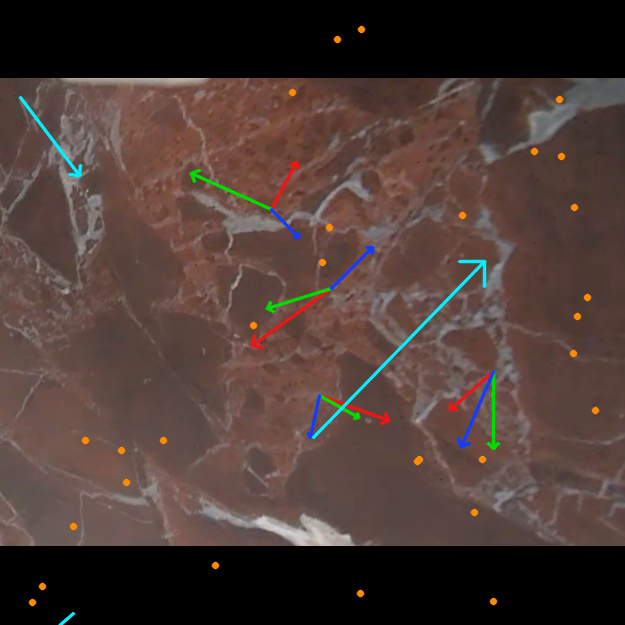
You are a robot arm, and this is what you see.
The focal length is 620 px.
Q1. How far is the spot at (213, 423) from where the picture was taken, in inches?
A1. 9.5 inches

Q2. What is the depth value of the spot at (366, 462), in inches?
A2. 8.7 inches

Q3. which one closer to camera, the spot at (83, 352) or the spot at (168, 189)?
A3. the spot at (168, 189)

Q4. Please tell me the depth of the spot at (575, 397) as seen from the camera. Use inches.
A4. 7.2 inches

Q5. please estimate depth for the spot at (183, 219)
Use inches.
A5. 7.7 inches

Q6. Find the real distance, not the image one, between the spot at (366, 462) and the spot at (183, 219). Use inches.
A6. 3.5 inches

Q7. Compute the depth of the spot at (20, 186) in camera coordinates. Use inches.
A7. 8.5 inches

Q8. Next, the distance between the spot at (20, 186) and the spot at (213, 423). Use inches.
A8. 4.4 inches

